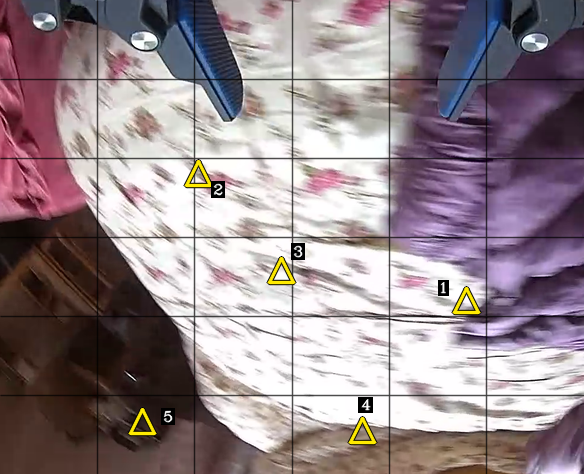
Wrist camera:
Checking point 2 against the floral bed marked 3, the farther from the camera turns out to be the floral bed marked 3.
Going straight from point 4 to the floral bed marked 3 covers 0.81 m.
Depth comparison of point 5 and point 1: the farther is point 5.
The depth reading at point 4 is 0.93 m.
